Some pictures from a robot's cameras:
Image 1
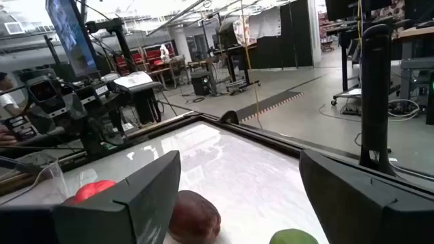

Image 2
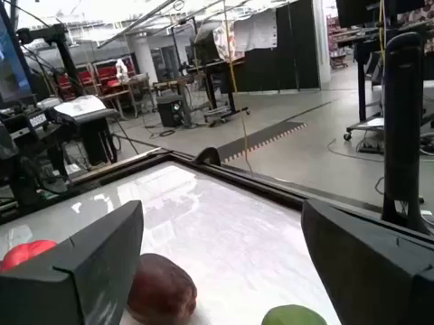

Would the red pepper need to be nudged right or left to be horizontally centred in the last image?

Right.

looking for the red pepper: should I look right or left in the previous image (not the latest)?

Left.

